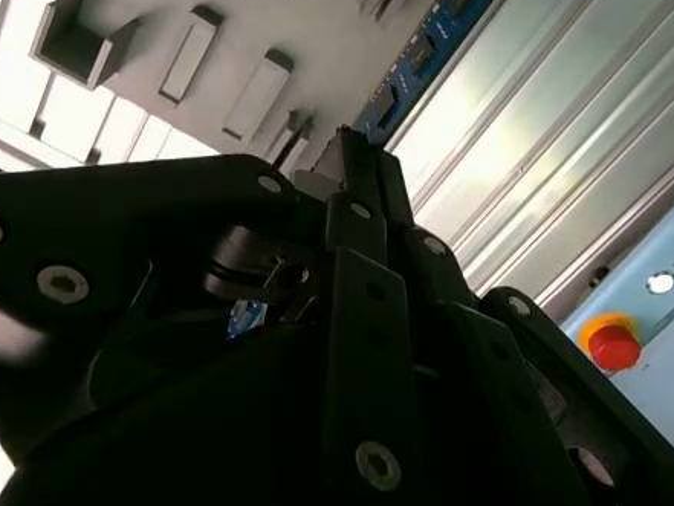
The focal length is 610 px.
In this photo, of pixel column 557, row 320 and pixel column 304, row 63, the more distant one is pixel column 557, row 320.
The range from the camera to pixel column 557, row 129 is 36.9 centimetres.
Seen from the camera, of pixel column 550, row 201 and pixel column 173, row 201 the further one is pixel column 550, row 201.
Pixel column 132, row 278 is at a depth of 8.4 centimetres.
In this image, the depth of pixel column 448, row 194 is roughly 39.7 centimetres.
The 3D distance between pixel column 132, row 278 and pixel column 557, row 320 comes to 41.3 centimetres.
